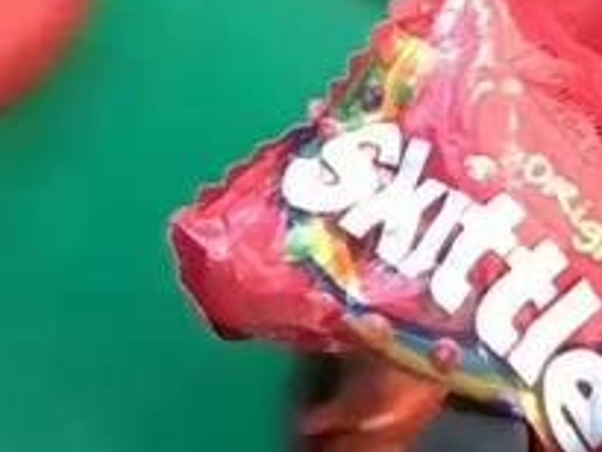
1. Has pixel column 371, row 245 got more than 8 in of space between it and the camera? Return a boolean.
false
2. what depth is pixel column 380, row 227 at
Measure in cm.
about 9.6 cm
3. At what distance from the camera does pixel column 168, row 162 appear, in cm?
about 34.0 cm
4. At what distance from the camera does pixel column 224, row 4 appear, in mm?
about 359 mm
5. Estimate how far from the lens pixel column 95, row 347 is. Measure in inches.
about 12.6 in
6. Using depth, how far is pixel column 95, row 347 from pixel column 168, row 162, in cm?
about 6.6 cm
